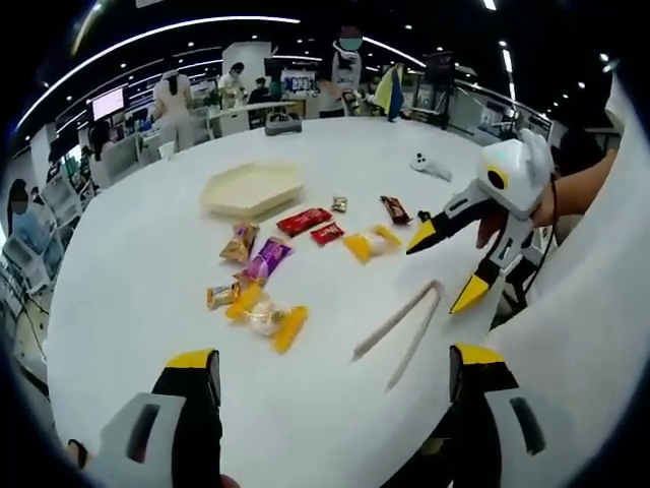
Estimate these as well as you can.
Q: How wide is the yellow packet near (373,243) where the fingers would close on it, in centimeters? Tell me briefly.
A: Best guess: 3.6 cm.
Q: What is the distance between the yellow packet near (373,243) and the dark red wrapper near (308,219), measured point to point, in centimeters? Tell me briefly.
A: ~10.8 cm
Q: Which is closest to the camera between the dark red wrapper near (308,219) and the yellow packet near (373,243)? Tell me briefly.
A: The yellow packet.
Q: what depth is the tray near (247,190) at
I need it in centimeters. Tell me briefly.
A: The depth is 40.9 cm.
